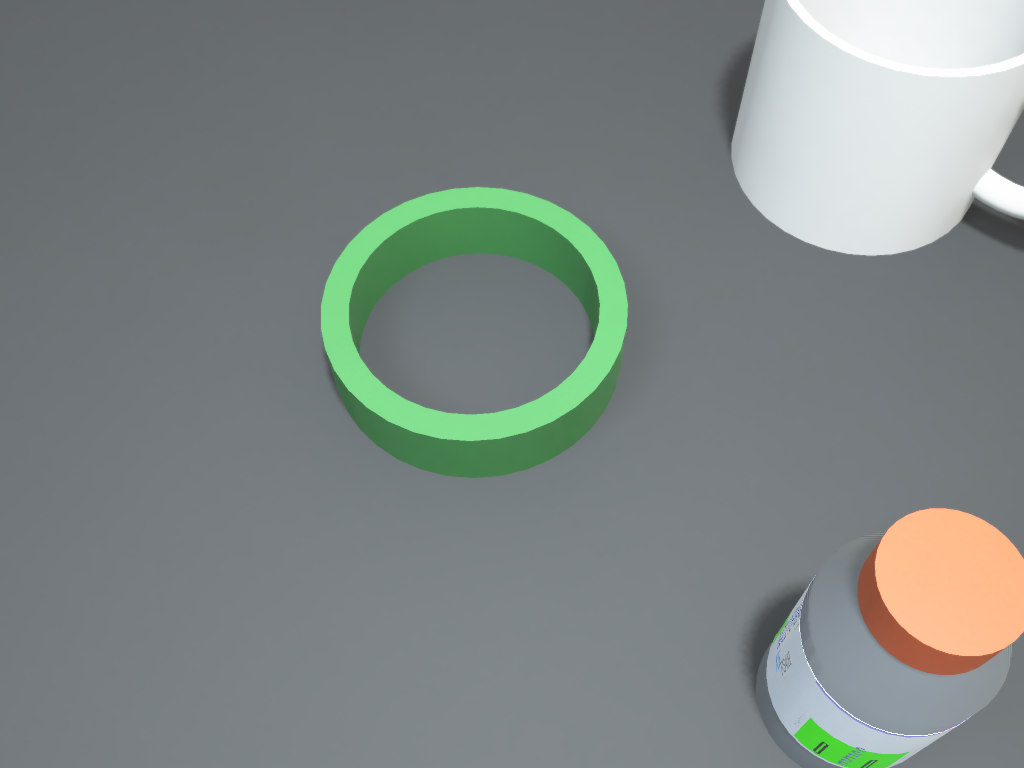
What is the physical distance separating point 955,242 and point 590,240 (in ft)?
0.424

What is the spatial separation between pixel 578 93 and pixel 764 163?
8.3cm

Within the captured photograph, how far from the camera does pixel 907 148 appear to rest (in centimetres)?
31.2

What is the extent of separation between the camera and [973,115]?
0.302 metres

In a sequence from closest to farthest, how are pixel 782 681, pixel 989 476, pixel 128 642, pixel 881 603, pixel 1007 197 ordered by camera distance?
pixel 881 603 < pixel 782 681 < pixel 128 642 < pixel 989 476 < pixel 1007 197

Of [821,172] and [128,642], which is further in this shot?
[821,172]

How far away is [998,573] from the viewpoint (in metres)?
0.205

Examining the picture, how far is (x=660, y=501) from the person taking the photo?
31.1 centimetres

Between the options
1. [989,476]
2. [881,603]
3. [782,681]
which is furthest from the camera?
[989,476]

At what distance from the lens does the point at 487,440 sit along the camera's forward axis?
0.971 feet

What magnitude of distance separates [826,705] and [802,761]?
0.144 feet

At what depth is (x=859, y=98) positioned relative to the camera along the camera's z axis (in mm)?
302

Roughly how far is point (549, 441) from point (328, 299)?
0.263 feet

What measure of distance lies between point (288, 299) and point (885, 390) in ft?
0.638

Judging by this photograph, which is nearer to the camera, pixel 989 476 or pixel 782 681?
pixel 782 681

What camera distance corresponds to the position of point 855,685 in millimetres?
219

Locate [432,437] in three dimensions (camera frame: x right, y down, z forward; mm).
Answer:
(-22, 15, 297)

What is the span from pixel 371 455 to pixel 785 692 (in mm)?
138

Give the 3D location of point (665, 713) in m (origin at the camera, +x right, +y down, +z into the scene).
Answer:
(0.041, 0.088, 0.280)

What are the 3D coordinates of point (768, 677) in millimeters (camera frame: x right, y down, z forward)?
(65, 74, 268)

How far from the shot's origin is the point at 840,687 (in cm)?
22.2

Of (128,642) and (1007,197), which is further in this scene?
(1007,197)

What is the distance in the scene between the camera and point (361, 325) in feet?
1.117
